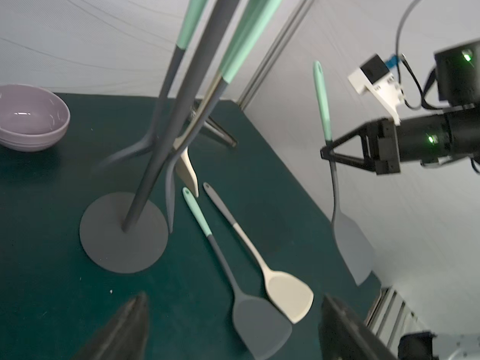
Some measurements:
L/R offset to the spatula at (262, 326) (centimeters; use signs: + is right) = +5
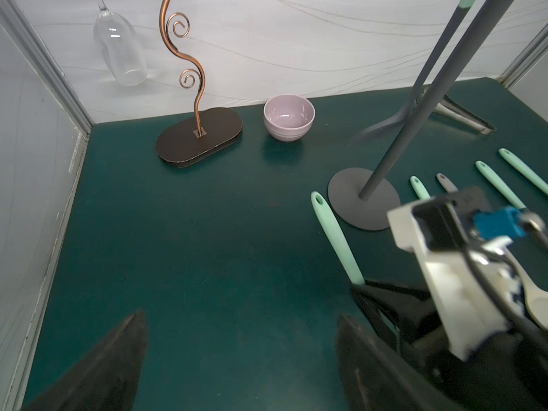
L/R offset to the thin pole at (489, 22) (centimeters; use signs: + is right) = +23
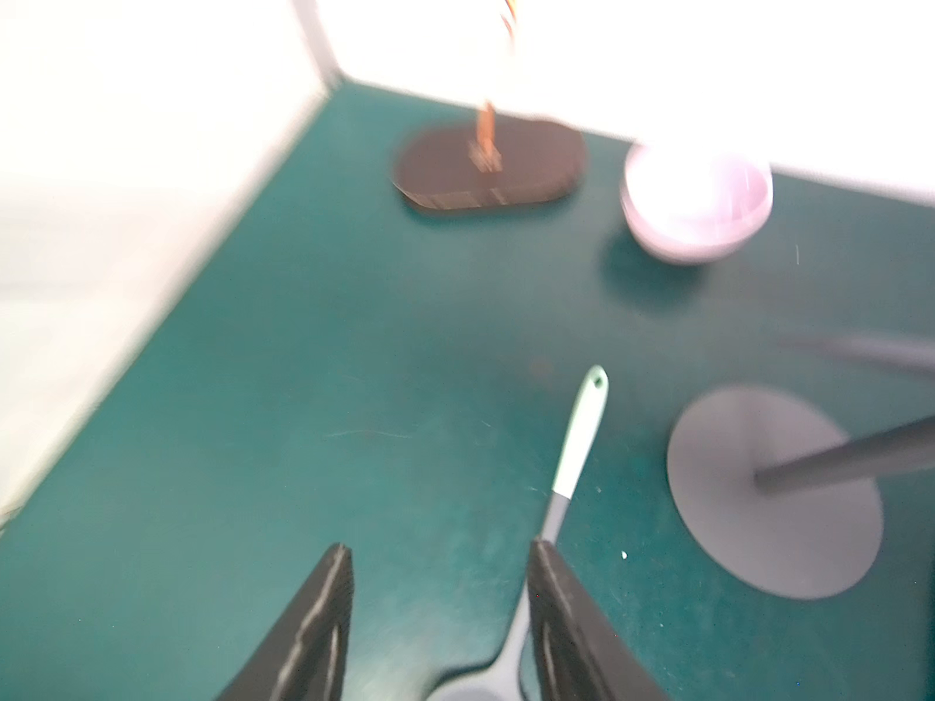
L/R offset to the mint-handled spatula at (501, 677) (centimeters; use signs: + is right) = +5
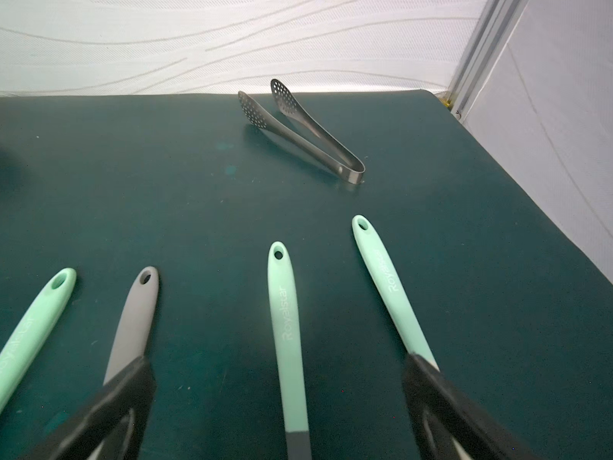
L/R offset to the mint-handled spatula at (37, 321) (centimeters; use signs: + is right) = -15
